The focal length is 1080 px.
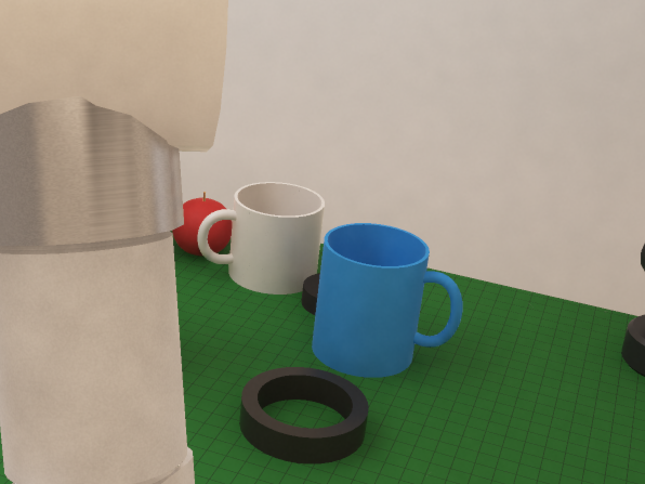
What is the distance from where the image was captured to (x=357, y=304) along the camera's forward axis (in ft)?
3.001

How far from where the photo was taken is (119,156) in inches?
12.21

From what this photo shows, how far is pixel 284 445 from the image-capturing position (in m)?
0.813

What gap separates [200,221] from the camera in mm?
1093

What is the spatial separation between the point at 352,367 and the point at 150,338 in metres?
0.623

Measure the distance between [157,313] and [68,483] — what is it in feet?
0.188

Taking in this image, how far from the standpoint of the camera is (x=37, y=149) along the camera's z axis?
0.303 meters

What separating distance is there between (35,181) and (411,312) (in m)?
0.654

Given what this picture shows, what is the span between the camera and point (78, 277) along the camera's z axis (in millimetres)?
312

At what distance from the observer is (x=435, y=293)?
1.105 meters

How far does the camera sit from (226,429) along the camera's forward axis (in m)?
0.847

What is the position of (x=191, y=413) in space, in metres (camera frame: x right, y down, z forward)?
(-0.106, 0.138, 0.862)

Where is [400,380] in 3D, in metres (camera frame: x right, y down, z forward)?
(0.068, 0.121, 0.943)

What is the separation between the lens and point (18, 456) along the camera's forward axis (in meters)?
0.326

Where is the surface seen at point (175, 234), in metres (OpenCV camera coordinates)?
(-0.152, -0.008, 1.107)
